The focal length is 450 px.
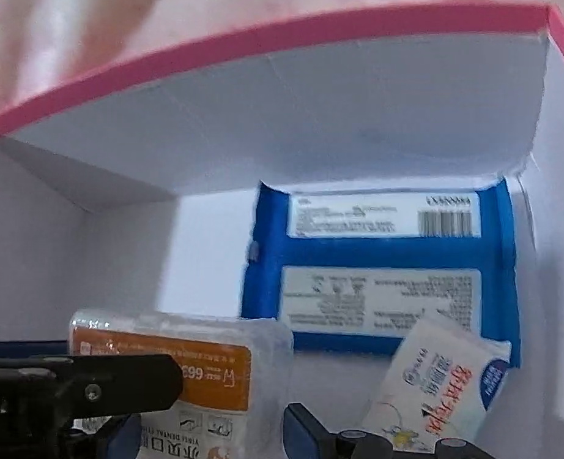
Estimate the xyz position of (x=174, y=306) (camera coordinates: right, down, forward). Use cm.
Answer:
(-5.6, 3.9, 23.0)

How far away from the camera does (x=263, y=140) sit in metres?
0.222

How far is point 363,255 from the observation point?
207mm

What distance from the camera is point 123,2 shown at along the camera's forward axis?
0.225m

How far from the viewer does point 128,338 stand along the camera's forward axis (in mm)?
131

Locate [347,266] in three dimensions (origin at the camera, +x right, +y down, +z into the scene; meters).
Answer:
(0.030, 0.016, 0.206)

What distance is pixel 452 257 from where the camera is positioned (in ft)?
0.631

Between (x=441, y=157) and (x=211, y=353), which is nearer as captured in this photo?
(x=211, y=353)

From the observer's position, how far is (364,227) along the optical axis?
21.3 centimetres

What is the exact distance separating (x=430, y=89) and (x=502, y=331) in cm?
10.3

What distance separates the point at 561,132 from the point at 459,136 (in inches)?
1.99

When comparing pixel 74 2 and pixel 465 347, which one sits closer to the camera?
pixel 465 347

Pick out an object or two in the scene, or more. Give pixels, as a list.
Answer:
- small white sachet (441, 385)

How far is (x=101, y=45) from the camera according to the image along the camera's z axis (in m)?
0.236

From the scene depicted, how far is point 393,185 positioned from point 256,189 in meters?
0.073

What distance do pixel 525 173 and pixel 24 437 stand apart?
227mm

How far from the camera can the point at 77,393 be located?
9.2cm
